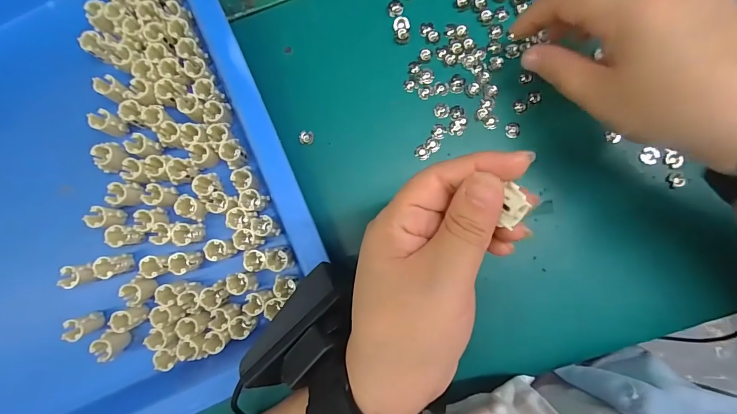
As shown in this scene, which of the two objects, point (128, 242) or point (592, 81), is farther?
point (128, 242)

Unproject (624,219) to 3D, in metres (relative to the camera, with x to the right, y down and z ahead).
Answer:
(0.182, 0.009, 0.265)

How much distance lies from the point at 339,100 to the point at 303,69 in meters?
0.035

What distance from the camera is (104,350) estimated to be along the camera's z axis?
0.240 metres

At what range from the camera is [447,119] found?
261 millimetres

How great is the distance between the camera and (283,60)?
0.273m

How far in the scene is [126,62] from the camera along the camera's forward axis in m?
0.252

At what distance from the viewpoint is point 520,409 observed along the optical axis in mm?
185

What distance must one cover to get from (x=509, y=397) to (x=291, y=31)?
0.908ft

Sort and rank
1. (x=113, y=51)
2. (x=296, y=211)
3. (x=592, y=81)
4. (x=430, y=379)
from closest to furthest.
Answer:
(x=430, y=379)
(x=592, y=81)
(x=296, y=211)
(x=113, y=51)

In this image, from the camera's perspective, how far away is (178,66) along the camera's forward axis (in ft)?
0.830

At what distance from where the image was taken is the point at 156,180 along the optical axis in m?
0.252

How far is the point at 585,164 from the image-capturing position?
0.265 m

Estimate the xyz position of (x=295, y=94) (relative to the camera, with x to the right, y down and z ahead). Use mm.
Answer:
(-53, -82, 271)

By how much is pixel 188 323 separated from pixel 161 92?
154 mm

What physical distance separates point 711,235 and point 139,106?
0.387m

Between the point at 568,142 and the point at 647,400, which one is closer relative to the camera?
the point at 647,400

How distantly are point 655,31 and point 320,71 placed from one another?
19.6 cm

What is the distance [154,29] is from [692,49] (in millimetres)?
305

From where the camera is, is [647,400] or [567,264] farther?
[567,264]

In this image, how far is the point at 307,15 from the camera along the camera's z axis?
10.84 inches

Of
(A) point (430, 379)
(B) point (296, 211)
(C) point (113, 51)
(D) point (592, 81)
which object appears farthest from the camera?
(C) point (113, 51)

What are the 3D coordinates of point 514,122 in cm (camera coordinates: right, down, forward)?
(10.1, -5.8, 25.9)
